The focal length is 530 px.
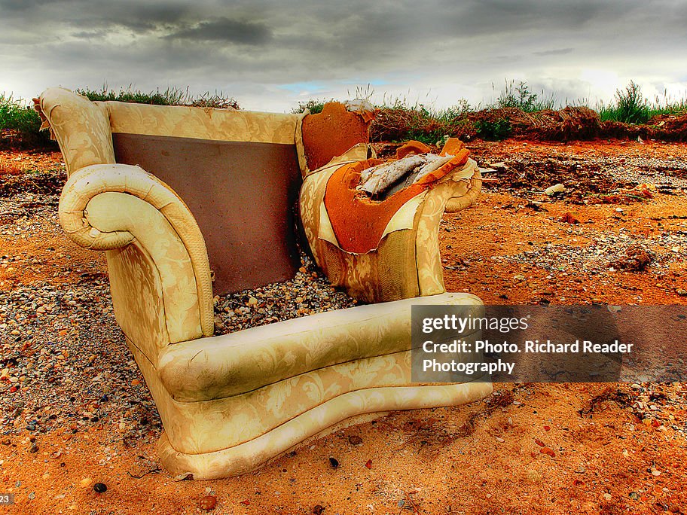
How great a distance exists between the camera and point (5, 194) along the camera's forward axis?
178 inches

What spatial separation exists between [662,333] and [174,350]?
233 centimetres

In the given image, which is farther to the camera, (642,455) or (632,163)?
(632,163)

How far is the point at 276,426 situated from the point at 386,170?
3.80ft

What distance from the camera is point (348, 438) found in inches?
80.0

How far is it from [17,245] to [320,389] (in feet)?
8.59

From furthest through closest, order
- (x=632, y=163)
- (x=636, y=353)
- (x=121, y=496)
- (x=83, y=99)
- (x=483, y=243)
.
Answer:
(x=632, y=163), (x=483, y=243), (x=636, y=353), (x=83, y=99), (x=121, y=496)

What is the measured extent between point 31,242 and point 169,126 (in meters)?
1.79

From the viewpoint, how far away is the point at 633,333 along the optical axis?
269cm

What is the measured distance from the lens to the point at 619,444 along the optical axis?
199cm

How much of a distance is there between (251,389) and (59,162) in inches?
209

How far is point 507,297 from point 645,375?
857 mm

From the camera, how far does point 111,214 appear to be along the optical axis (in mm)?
1607

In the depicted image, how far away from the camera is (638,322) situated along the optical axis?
2.77 meters

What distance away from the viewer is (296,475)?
1.84 m

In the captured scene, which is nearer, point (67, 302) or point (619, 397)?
point (619, 397)

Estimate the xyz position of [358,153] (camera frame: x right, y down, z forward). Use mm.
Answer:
(75, -528, 2714)

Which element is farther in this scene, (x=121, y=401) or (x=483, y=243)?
(x=483, y=243)

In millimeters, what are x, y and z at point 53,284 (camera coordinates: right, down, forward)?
(-1596, 147, 2913)

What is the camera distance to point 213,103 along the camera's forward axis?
719 centimetres

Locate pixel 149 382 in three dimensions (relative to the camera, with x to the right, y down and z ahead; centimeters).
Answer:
(-77, 50, 210)

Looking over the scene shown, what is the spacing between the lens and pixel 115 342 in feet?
8.11

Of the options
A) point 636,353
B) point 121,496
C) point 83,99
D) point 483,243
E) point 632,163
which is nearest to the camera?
point 121,496
